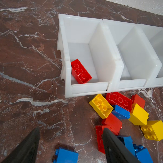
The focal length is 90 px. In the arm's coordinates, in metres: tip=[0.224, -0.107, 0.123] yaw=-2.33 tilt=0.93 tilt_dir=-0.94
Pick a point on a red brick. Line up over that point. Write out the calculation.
Red brick: at (81, 72)
Going straight down, the gripper lands at: (57, 130)
Offset right in the image ≈ 0.054 m
Offset up in the image ≈ 0.128 m
Image right, in the arm's axes = (cos(yaw), sin(yaw)) = (cos(-2.33), sin(-2.33)) = (-0.688, -0.725)
Image up, in the arm's axes = (-sin(yaw), cos(yaw)) = (0.725, -0.688)
Move = offset right * image right + offset up * image up = 0.054 * (-0.688, -0.725) + 0.128 * (0.725, -0.688) = (0.056, -0.127) m
Target = tip + move = (0.224, -0.107) + (0.056, -0.127) = (0.280, -0.234) m
Distance to move = sqrt(0.056^2 + (-0.127)^2) = 0.139 m
Lined up already (within 0.02 m)? 0.139 >= 0.02, so no
